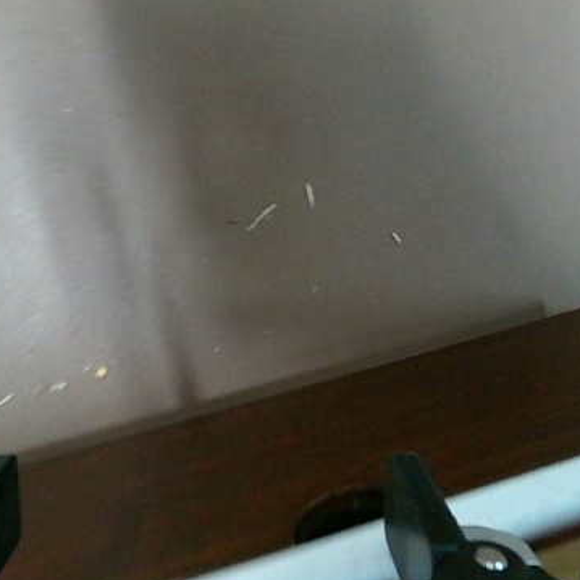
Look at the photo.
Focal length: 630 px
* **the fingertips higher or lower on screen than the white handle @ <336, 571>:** higher
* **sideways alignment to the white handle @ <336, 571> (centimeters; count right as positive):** +3.2
